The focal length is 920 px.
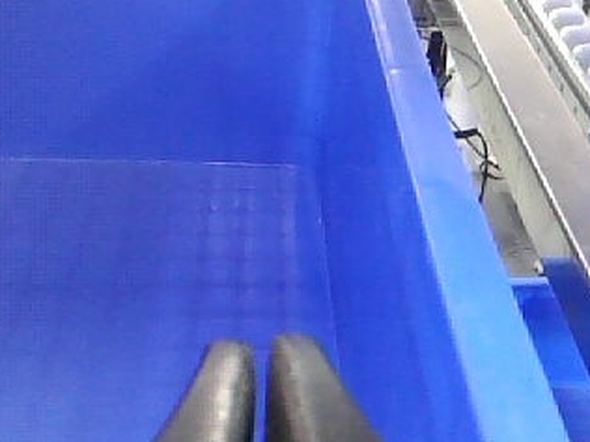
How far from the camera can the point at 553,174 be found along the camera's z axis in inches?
17.86

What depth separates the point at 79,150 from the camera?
0.524m

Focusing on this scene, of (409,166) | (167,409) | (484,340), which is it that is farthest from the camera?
(167,409)

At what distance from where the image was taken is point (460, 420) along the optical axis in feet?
0.604

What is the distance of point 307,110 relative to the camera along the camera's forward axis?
1.674 ft

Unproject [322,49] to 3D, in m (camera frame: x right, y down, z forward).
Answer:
(0.015, -0.092, 0.487)

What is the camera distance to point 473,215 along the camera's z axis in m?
0.229

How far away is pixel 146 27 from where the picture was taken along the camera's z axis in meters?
0.481

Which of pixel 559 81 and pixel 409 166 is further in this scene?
pixel 559 81

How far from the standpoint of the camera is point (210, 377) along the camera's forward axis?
4.11 inches

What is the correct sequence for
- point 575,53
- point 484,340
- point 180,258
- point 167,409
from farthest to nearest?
point 575,53 > point 180,258 > point 167,409 > point 484,340

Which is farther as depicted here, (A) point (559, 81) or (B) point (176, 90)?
(A) point (559, 81)

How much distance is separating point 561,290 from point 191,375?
16.3cm

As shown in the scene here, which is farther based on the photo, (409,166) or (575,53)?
(575,53)

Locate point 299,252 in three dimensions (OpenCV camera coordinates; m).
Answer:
(0.002, 0.016, 0.466)

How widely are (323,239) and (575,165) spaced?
0.130 m

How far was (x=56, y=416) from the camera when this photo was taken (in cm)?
37.1

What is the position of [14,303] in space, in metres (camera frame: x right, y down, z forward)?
(-0.131, 0.038, 0.428)

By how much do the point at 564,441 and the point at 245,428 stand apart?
0.093 metres

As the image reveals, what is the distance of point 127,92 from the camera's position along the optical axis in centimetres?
50.3

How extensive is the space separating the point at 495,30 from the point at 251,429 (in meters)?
0.538

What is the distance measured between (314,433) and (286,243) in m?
0.380

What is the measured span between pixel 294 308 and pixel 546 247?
0.118 meters
